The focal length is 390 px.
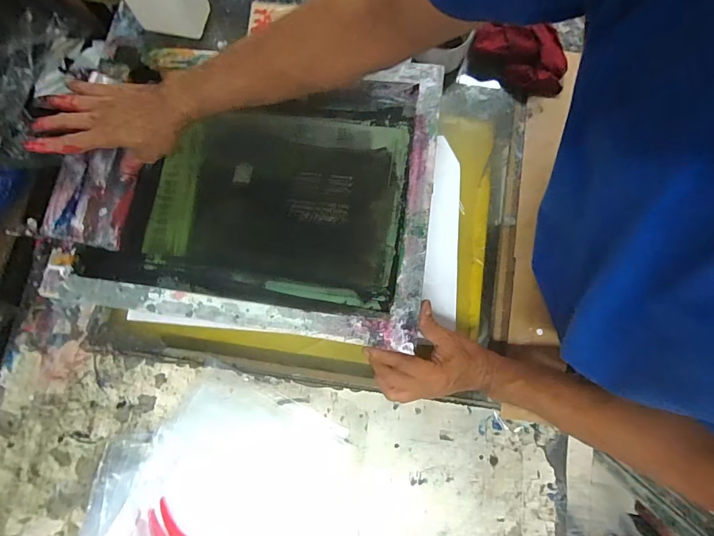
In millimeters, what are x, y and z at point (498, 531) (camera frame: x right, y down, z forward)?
(165, 308, 457)

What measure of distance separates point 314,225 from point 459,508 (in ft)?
1.261

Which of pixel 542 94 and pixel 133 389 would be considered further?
pixel 542 94

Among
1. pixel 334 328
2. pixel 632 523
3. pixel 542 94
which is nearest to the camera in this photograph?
pixel 334 328

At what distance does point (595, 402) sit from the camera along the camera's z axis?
14.55 inches

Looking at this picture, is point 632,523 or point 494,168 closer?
point 494,168

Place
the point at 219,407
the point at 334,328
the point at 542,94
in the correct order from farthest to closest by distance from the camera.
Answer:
the point at 542,94 > the point at 219,407 > the point at 334,328

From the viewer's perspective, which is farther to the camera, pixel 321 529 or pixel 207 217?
pixel 207 217

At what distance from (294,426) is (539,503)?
30.5cm

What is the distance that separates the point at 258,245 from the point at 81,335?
0.256 m

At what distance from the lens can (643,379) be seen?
27.3 centimetres

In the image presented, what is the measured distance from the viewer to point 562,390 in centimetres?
39.3

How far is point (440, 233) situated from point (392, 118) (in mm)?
167

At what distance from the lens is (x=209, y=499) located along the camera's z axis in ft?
1.510

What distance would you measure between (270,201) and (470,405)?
0.363 m

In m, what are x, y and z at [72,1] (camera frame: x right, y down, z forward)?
(-0.497, -0.466, 0.682)

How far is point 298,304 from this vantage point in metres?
0.470

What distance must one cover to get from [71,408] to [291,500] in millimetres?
295

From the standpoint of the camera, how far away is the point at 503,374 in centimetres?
43.0

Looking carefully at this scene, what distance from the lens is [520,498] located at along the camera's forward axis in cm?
46.5

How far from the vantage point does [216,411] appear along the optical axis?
0.485 m

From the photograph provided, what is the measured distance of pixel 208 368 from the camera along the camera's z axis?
0.494 m

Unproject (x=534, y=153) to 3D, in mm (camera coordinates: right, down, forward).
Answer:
(252, -163, 555)
